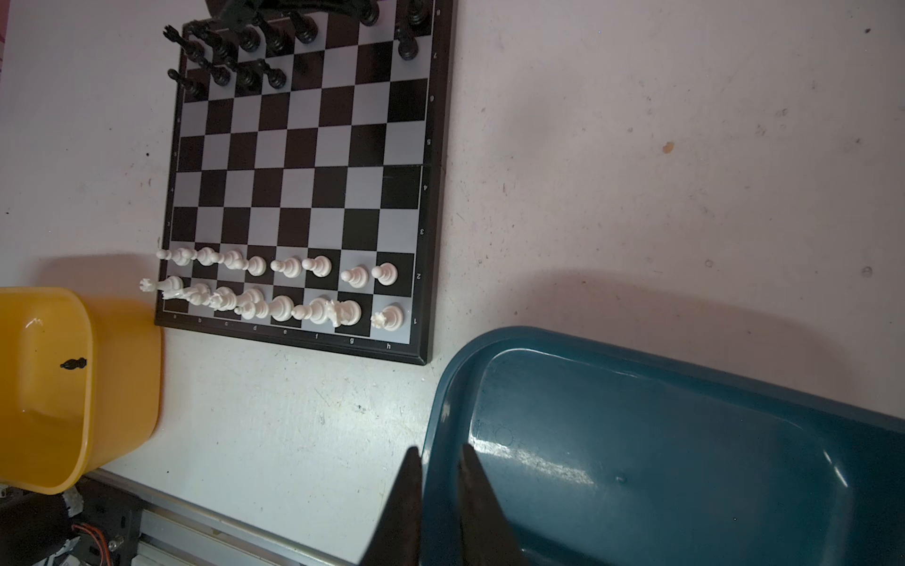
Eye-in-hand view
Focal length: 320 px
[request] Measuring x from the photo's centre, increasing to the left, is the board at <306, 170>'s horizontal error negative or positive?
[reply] positive
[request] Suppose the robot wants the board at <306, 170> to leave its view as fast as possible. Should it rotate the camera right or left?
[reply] right
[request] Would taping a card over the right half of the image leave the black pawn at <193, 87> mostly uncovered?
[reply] yes
